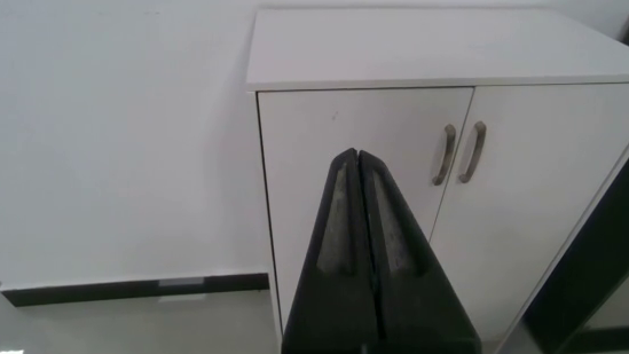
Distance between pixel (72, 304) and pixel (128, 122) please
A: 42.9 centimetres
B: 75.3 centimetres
B
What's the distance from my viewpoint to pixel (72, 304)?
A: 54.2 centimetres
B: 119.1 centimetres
B
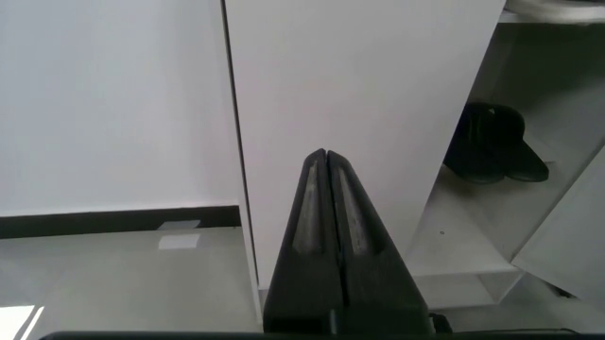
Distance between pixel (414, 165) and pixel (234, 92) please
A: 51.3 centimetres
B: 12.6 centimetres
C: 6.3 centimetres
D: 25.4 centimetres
D
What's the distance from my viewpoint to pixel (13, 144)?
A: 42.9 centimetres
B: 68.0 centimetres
B
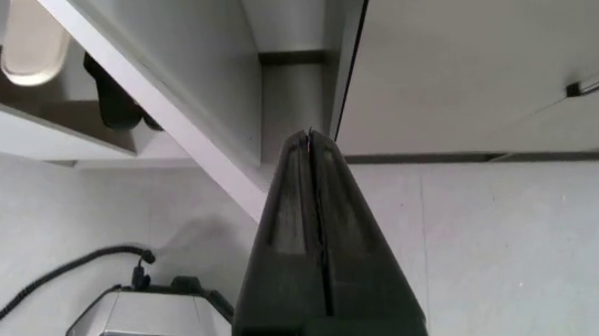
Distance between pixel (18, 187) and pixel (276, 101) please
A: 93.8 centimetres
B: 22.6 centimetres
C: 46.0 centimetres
A
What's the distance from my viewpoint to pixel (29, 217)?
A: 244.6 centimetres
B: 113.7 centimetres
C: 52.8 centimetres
B
